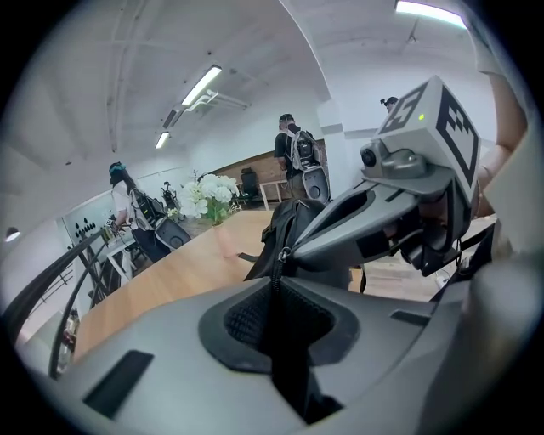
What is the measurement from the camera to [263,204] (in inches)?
139.40

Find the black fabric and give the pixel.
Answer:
(280,234)

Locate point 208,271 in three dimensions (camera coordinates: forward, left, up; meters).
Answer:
(0.388, 0.215, -0.188)

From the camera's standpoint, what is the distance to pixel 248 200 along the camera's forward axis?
12.228ft

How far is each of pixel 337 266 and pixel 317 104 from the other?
3.159 meters

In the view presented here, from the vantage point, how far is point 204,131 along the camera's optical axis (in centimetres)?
350.2

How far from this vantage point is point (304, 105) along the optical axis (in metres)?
2.169

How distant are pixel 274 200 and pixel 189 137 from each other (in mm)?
4062

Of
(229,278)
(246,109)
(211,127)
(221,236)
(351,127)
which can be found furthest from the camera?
(211,127)

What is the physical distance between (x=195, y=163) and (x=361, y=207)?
5522 millimetres

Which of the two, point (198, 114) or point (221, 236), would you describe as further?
point (198, 114)

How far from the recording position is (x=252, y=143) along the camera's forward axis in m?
3.067

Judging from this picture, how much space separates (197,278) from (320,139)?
300.4cm

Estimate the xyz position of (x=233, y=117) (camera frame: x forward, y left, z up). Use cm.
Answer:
(293.3, 107.3, 270.8)

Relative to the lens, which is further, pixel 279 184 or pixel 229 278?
pixel 279 184

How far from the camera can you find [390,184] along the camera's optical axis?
0.255 feet

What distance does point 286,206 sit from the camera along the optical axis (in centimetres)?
28.4

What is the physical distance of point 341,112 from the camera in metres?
1.822
